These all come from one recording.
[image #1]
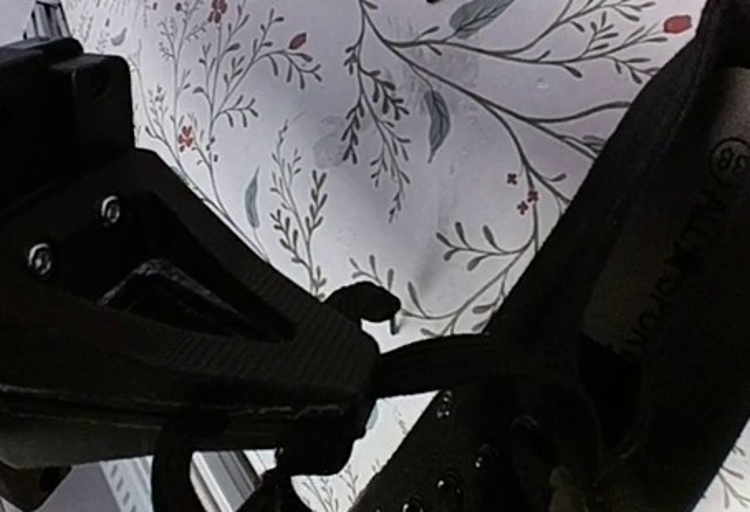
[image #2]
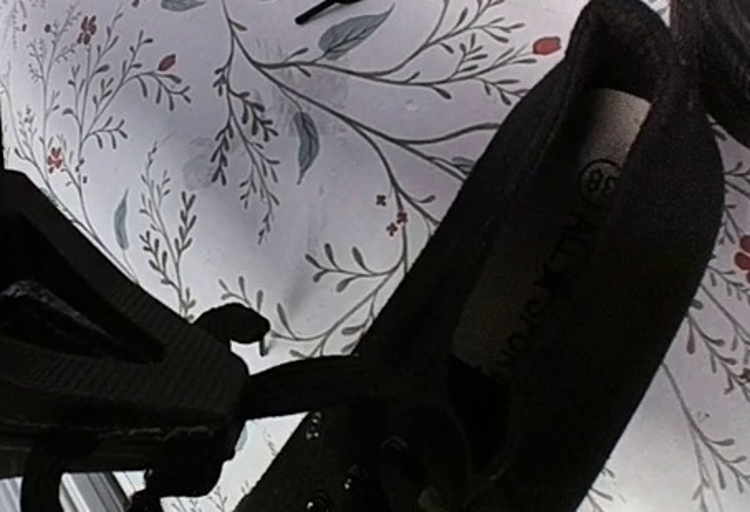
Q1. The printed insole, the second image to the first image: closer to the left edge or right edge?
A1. right edge

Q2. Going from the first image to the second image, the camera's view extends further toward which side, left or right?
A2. right

